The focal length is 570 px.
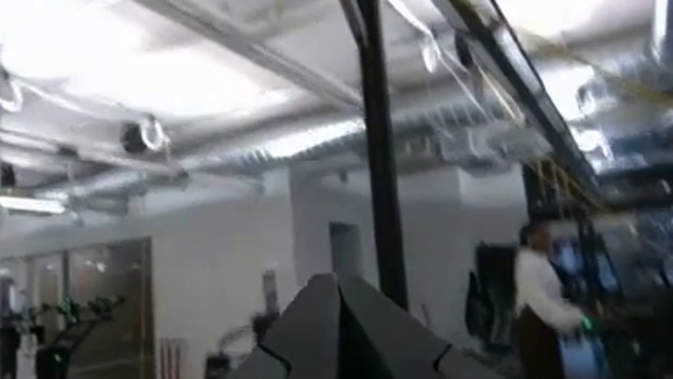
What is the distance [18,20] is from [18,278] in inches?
112.66

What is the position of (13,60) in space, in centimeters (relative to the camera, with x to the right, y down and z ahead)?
(-222.6, -89.1, 372.5)

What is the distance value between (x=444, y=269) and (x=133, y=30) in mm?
3265

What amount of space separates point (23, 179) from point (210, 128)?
191.8cm

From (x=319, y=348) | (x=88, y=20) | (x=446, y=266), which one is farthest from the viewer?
(x=446, y=266)

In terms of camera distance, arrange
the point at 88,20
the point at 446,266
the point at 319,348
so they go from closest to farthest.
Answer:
the point at 319,348 < the point at 88,20 < the point at 446,266

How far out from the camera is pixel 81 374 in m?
5.096

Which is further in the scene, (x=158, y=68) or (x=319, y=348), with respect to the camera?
(x=158, y=68)

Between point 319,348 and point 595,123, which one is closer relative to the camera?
point 319,348

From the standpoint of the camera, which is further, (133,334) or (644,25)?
(133,334)

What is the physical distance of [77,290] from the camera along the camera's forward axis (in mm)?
5260

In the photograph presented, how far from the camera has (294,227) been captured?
5.464 m

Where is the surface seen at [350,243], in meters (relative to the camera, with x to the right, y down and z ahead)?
(0.120, 0.523, 5.487)

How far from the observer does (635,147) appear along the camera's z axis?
4.893 m

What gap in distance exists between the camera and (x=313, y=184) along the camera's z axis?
558.4cm

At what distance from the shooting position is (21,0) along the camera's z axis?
124.04 inches

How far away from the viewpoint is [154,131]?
5162mm

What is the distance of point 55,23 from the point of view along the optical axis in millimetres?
3416

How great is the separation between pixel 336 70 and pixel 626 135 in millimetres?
2499

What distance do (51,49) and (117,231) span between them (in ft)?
7.537

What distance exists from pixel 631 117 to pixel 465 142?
1.354 metres

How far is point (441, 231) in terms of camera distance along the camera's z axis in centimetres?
522.9

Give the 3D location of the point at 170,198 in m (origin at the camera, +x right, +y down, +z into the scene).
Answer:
(-1.696, 0.089, 5.646)
